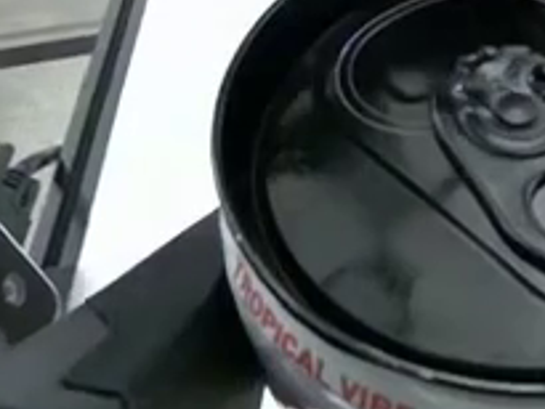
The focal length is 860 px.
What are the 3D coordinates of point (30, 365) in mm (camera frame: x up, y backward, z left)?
(-12, -70, 17)

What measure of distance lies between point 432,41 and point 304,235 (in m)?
0.02

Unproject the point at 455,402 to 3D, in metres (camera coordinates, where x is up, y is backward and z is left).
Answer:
(-0.015, -0.067, -0.014)

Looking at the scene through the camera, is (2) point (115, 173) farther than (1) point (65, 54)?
No

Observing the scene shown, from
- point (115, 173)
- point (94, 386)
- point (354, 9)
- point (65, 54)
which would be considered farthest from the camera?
point (65, 54)

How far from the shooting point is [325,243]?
7.7 centimetres

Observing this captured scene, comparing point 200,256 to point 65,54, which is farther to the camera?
point 65,54

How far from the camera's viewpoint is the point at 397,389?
0.225 feet

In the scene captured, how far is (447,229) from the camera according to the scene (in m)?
0.07

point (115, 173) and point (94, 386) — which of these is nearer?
point (94, 386)

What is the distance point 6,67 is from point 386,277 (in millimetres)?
1666

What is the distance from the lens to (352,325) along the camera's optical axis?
2.87 inches

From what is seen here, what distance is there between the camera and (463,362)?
69mm

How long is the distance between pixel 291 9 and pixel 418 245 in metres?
0.03

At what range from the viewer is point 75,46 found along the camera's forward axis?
1644mm

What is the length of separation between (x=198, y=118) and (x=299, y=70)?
0.24 meters

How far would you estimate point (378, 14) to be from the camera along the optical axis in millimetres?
87

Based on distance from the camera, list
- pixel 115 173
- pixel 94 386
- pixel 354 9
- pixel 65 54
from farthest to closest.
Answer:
1. pixel 65 54
2. pixel 115 173
3. pixel 354 9
4. pixel 94 386

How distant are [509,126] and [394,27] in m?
0.02

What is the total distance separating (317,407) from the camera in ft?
0.26

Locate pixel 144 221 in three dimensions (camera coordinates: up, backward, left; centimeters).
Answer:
(-0.5, -29.7, 4.0)

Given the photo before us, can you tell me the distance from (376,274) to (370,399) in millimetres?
10

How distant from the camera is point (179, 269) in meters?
0.09
